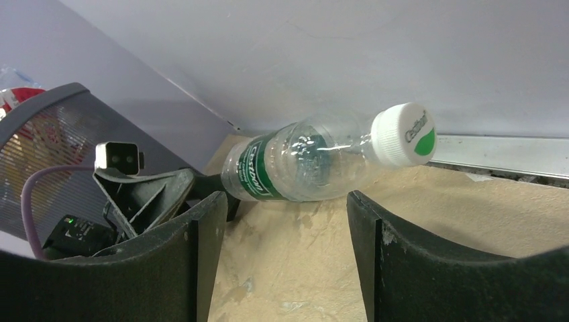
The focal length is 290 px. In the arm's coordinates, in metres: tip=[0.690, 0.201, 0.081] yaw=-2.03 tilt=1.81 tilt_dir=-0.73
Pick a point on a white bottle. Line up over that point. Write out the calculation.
White bottle: at (317, 160)
Where the gripper would land: (363, 250)
Error right in the image ~ 0.014 m (as if seen from straight overhead; perspective puts the point's pixel left of the landing spot)
Error up in the image ~ 0.033 m
Image right, in the arm's axes = (cos(yaw), sin(yaw)) = (cos(-2.03), sin(-2.03)) = (-0.443, -0.896)
Image up, in the arm's axes = (-sin(yaw), cos(yaw)) = (0.896, -0.443)
Move = error right * image right + error up * image up = 0.014 * (-0.443, -0.896) + 0.033 * (0.896, -0.443) = (0.023, -0.027) m
New position = tip + move = (0.690, 0.201) + (0.023, -0.027) = (0.713, 0.174) m
Length of the move = sqrt(0.023**2 + (-0.027)**2) = 0.035 m
Already lined up (within 0.02 m)? 0.035 >= 0.02, so no
